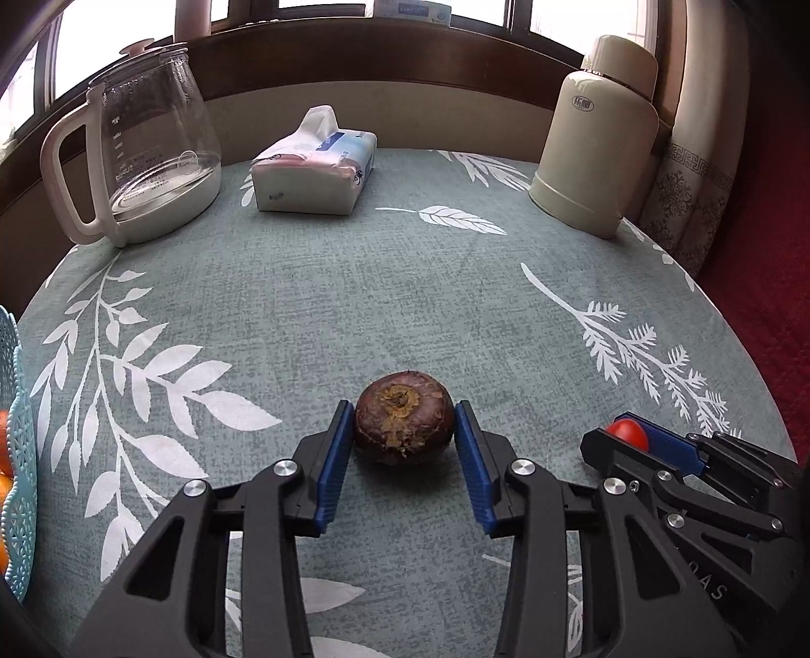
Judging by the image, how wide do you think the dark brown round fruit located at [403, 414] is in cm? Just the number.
4
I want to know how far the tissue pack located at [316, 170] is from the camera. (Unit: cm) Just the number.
22
